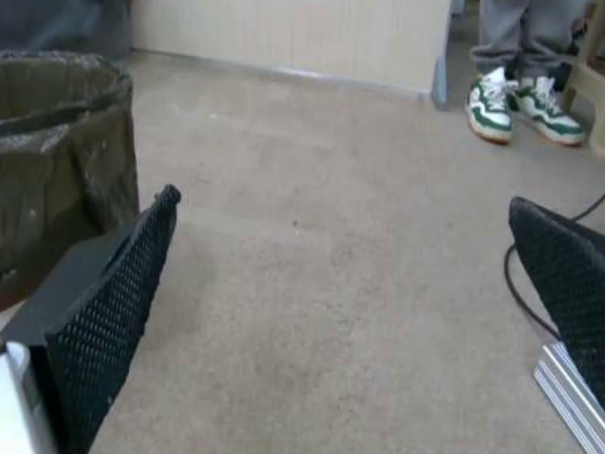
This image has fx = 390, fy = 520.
The trash can located at column 19, row 169 is how far from the camera?
1) 9.3 cm 2) 19.0 cm 3) 79.9 cm 4) 39.0 cm
Answer:
4
Give the depth of the point at column 437, row 198 relative to the camera.
1) 85.0 cm 2) 45.5 cm
Answer:
1
Where along the depth axis is the point at column 458, row 140, counting from the camera?
1) 433.2 cm 2) 110.3 cm 3) 174.1 cm 4) 274.6 cm
Answer:
2
From the camera, how far is the point at column 170, row 67?
1) 140.9 cm 2) 76.0 cm
Answer:
1
Between the point at column 571, row 22 and the point at column 259, row 32, which is nearer the lens?
1) the point at column 571, row 22 2) the point at column 259, row 32
Answer:
1
